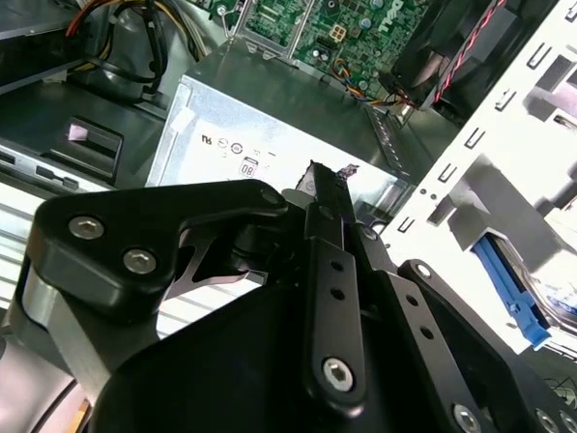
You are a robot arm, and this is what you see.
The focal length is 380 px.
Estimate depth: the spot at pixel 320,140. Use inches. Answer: around 8.3 inches
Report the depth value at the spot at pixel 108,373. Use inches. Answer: around 2.5 inches
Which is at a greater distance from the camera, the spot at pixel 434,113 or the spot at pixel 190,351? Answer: the spot at pixel 434,113
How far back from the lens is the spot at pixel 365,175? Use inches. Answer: around 8.6 inches
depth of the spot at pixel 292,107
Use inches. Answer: around 9.2 inches
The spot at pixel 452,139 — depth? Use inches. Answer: around 7.6 inches
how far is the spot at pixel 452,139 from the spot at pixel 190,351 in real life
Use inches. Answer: around 6.9 inches
